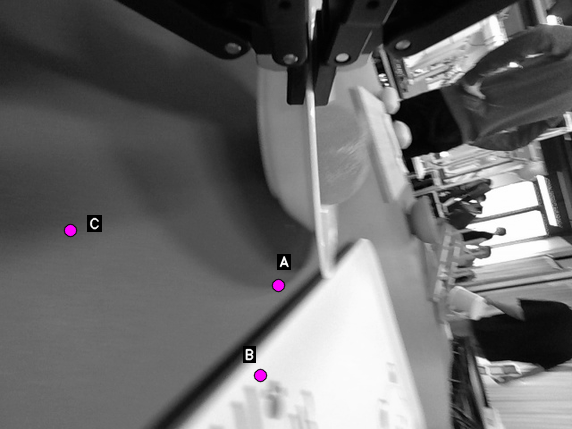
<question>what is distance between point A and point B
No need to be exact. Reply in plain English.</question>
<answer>A string stretched from point A to point B would measure 6 cm.</answer>
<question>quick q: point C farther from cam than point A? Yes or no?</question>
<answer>No.</answer>
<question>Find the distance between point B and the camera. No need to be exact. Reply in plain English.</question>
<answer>In camera coordinates, point B has a depth of 19 cm.</answer>
